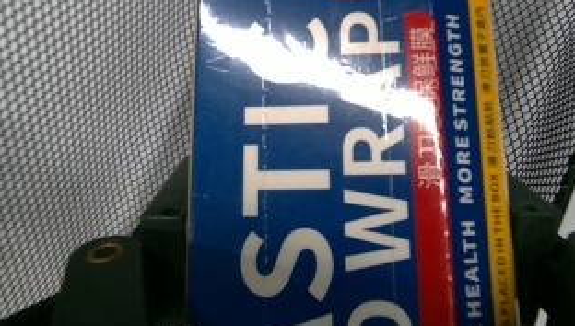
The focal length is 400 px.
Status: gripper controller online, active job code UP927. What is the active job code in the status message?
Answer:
UP927
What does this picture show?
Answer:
A shiny blue package with large white letters, a red stripe and a yellow edge sits between dark gripper parts, with mesh fabric behind it.
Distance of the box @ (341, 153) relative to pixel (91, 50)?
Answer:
It's about 21.2 cm.
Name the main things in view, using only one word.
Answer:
Box
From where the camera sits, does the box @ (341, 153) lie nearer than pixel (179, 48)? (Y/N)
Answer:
Y
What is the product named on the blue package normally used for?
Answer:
It is normally used to cover food and keep it fresh.
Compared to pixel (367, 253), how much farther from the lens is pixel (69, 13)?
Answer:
By about 16.9 cm.
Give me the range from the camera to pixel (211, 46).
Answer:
It's roughly 7.3 cm from the lens.
